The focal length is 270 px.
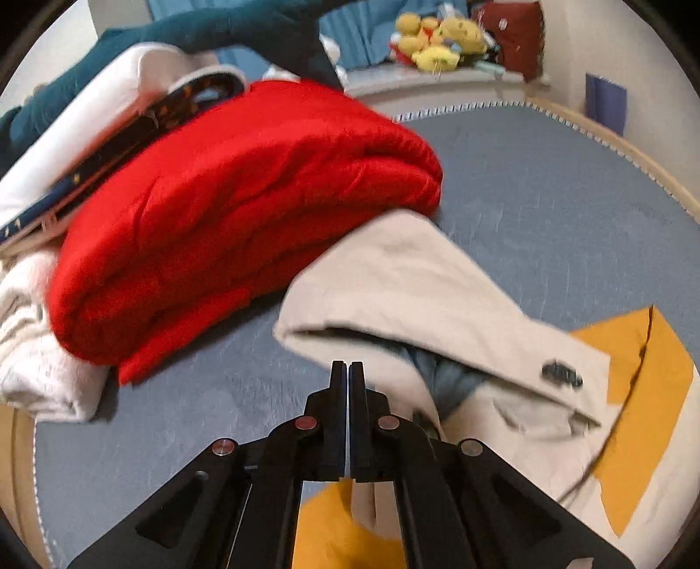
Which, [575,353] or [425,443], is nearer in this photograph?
[425,443]

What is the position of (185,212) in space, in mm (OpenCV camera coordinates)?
(-127, -66, 174)

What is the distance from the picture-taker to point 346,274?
26.5 cm

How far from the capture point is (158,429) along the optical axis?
266 mm

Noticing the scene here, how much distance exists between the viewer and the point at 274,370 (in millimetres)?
288

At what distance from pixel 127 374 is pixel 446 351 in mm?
418

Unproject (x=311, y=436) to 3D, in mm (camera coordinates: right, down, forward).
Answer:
(-11, 43, 75)

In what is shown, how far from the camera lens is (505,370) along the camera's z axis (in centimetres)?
15.6

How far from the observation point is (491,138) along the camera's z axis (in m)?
0.485

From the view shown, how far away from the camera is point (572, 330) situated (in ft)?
0.688

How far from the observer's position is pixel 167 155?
17.4 cm

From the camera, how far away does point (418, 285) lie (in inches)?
9.79

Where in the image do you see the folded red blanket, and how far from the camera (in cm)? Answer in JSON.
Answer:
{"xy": [245, 210], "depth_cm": 19.9}

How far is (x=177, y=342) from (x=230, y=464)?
30.3 cm

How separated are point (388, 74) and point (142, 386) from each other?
0.986 meters

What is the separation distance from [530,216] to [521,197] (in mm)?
49

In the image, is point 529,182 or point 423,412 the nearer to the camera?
point 423,412

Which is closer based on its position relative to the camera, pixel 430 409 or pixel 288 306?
pixel 430 409
